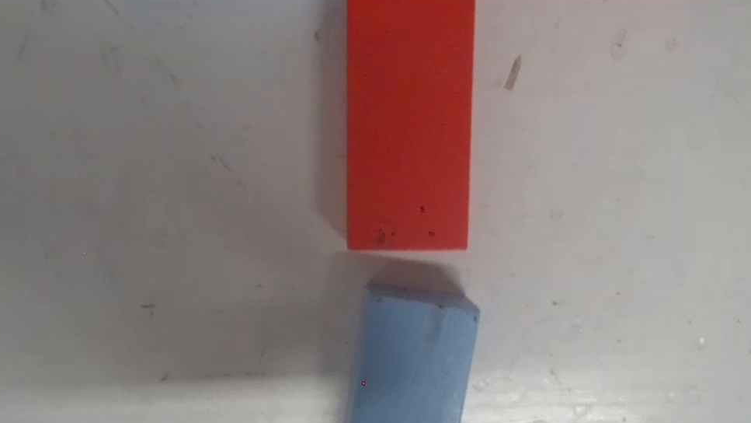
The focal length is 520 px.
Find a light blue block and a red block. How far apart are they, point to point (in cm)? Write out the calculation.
Light blue block: at (407, 410), depth ≈ 13.4 cm
Red block: at (408, 106), depth ≈ 12.3 cm
Gap in the image plane ≈ 7.0 cm
Depth gap = 13.4 - 12.3 = 1.1 cm
Straight-line distance = √(gap in the image plane² + depth gap²) = √(7.0² + 1.1²) = 7.1 cm
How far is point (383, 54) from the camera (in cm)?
12.1
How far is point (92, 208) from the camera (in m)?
0.135
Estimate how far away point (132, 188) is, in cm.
13.5
